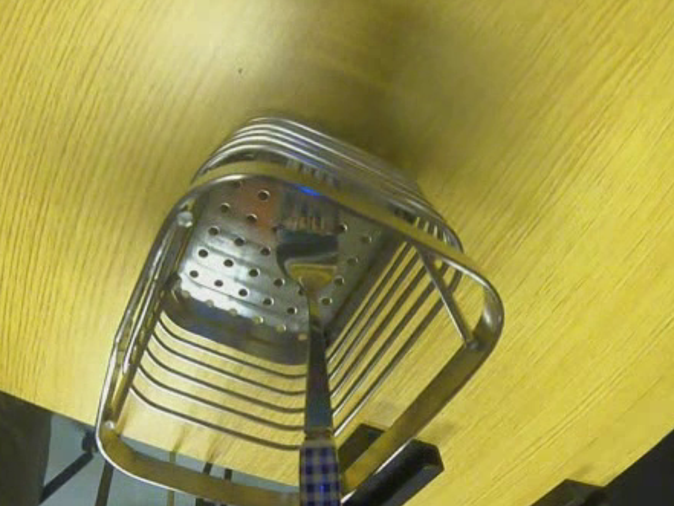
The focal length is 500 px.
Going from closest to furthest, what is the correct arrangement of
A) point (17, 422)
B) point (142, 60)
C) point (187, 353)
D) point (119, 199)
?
point (142, 60) → point (119, 199) → point (187, 353) → point (17, 422)

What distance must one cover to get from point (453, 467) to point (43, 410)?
404 millimetres

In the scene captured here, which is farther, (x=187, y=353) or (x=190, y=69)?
(x=187, y=353)

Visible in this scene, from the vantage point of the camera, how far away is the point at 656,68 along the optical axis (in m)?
0.17

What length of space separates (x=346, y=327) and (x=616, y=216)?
142 millimetres

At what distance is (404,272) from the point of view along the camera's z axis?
20.9cm

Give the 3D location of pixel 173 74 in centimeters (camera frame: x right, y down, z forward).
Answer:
(-5.9, -7.9, 16.9)

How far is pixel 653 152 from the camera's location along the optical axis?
0.20 metres

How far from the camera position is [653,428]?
291 millimetres

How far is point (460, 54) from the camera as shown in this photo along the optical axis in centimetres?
17.3

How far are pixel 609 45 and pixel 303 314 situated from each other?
0.625 feet

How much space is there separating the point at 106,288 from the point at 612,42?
0.25 metres

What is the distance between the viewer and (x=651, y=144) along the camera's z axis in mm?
193

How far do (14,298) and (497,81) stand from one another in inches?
9.40

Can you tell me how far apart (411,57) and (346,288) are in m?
0.11

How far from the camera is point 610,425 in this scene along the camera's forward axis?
0.28 metres

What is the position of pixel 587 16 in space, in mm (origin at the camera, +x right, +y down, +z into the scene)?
(99, -117, 165)

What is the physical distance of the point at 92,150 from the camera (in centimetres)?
18.0

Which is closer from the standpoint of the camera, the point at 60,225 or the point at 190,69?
the point at 190,69

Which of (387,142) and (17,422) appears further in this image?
(17,422)

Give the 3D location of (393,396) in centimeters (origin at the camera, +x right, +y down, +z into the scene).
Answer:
(3.0, 8.7, 25.5)

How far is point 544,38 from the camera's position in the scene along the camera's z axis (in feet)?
0.56

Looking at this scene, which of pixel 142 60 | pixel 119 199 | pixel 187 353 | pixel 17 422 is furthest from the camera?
pixel 17 422
